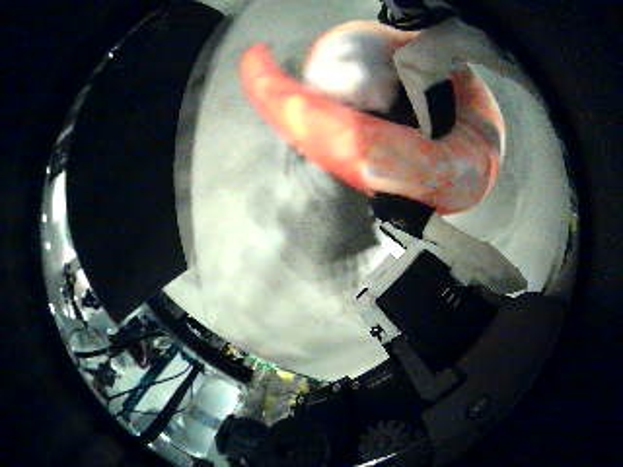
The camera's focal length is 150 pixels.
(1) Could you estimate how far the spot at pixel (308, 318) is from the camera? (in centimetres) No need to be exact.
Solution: 15
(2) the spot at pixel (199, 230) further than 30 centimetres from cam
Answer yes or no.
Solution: no
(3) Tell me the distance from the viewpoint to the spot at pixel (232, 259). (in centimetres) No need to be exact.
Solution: 14
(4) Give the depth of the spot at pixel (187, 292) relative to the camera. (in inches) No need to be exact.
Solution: 8
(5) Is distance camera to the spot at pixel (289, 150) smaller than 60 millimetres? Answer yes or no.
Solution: no
